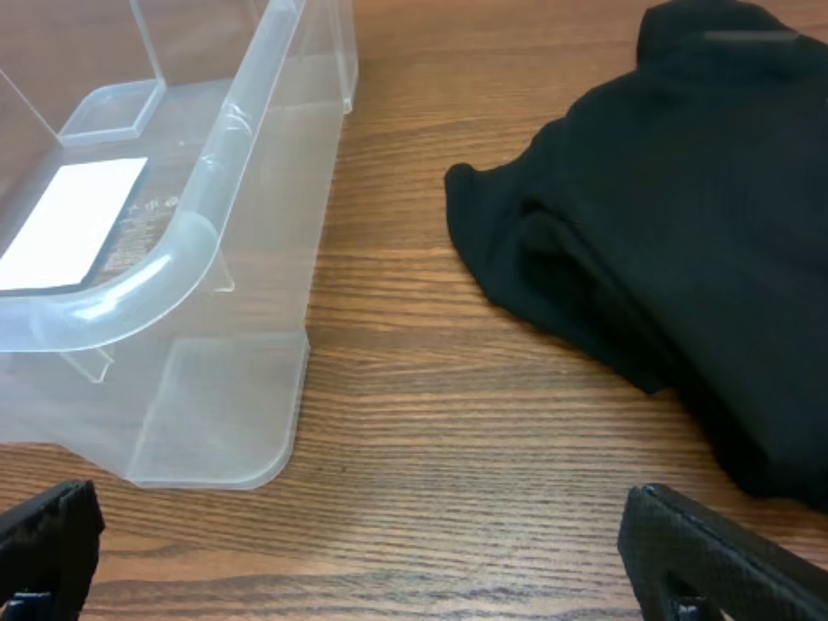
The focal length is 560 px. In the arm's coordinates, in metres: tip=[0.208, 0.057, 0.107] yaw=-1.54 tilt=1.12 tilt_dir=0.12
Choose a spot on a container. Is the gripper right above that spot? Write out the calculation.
Container: at (75, 147)
Going straight down, the gripper lands: below the image
Offset right in the image ~ -0.251 m
Offset up in the image ~ 0.337 m
Image right, in the arm's axes = (cos(yaw), sin(yaw)) = (cos(-1.54), sin(-1.54)) = (0.031, -1.000)
Image up, in the arm's axes = (-sin(yaw), cos(yaw)) = (1.000, 0.031)
Move = offset right * image right + offset up * image up = -0.251 * (0.031, -1.000) + 0.337 * (1.000, 0.031) = (0.329, 0.261) m
Target = tip + move = (0.208, 0.057) + (0.329, 0.261) = (0.537, 0.318) m
Distance to move = sqrt(0.329**2 + 0.261**2) = 0.420 m
Lined up (within 0.02 m)? 0.420 >= 0.02, so no
